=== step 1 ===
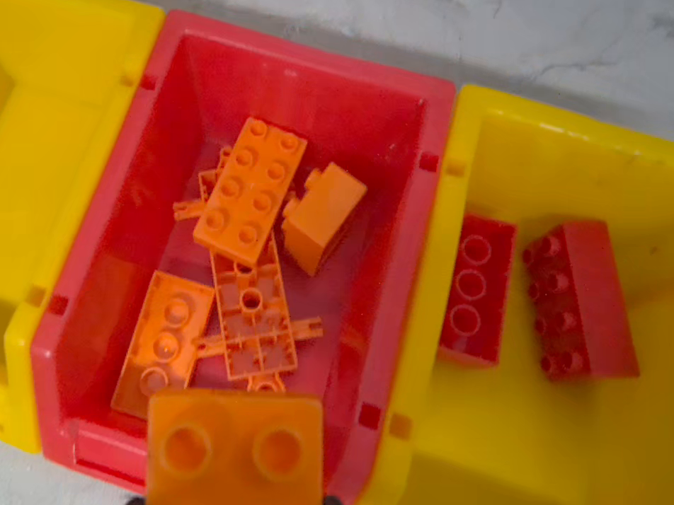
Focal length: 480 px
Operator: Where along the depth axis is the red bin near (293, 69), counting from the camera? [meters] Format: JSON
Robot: {"estimate_m": 0.194}
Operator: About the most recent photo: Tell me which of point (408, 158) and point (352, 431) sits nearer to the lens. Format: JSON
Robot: {"estimate": "point (352, 431)"}
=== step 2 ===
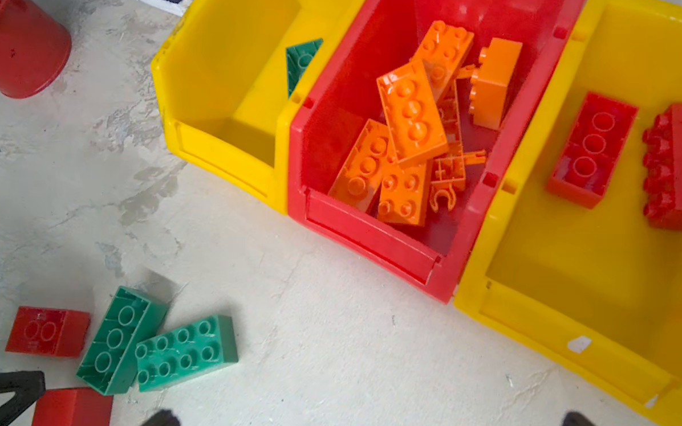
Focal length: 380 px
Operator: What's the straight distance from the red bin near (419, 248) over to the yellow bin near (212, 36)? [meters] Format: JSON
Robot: {"estimate_m": 0.215}
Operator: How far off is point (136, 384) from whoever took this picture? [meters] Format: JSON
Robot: {"estimate_m": 0.292}
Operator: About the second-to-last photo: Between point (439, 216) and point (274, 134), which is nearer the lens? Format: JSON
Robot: {"estimate": "point (439, 216)"}
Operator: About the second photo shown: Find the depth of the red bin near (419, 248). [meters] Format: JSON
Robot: {"estimate_m": 0.218}
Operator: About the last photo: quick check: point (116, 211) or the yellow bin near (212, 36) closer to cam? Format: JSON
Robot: {"estimate": "yellow bin near (212, 36)"}
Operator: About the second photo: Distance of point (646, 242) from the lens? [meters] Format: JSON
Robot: {"estimate_m": 0.222}
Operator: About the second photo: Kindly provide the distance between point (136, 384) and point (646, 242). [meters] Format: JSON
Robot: {"estimate_m": 0.359}
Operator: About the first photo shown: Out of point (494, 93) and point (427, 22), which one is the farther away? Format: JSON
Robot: {"estimate": "point (427, 22)"}
